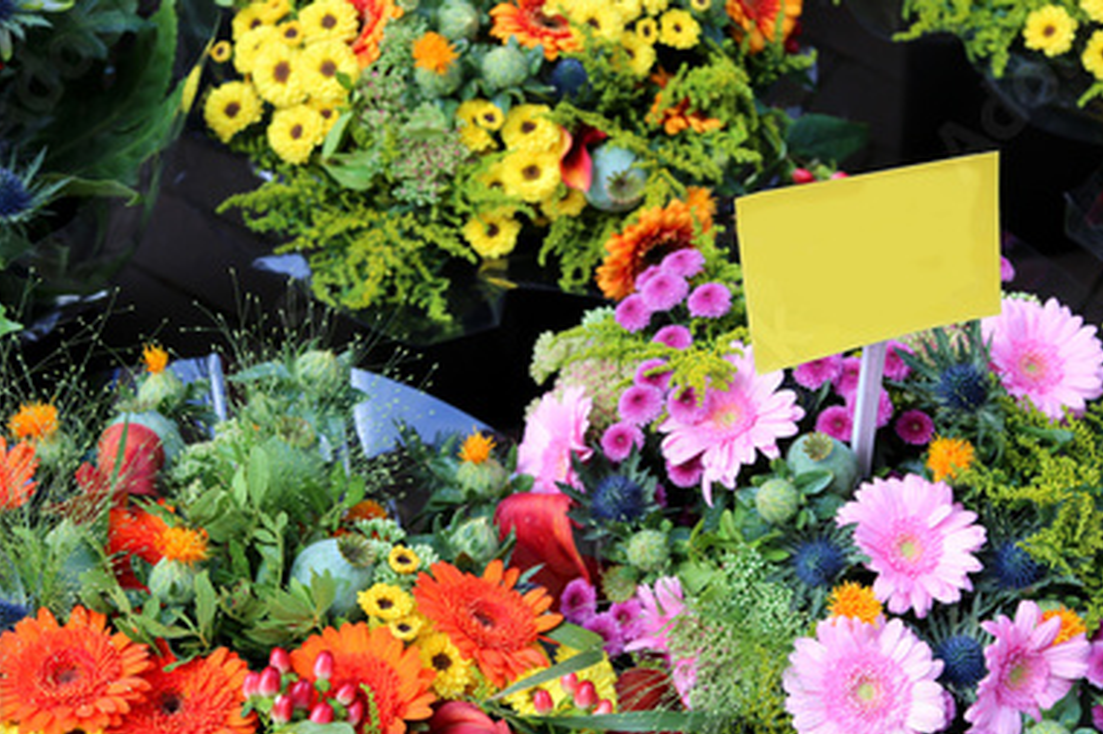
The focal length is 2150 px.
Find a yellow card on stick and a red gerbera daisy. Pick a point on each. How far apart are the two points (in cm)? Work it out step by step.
Yellow card on stick: at (869, 256), depth ≈ 114.5 cm
Red gerbera daisy: at (187, 718), depth ≈ 110.2 cm
Gap in the image plane ≈ 42.8 cm
Depth gap = 114.5 - 110.2 = 4.3 cm
Total distance = sqrt(gap in the image plane^2 + depth gap^2) = sqrt(42.8^2 + 4.3^2) = 43.0 cm
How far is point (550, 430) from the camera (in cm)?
135.7
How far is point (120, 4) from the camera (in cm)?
165.2
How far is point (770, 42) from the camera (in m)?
1.703
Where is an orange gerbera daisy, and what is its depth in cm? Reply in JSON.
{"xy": [68, 674], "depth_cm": 109.4}
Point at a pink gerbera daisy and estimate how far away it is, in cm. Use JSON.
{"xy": [863, 694], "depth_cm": 121.5}
